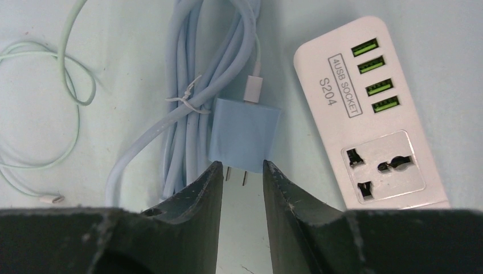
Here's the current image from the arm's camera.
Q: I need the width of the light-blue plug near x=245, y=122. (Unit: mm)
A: Approximately 35 mm
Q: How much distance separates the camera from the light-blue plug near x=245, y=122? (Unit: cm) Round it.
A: Approximately 13 cm
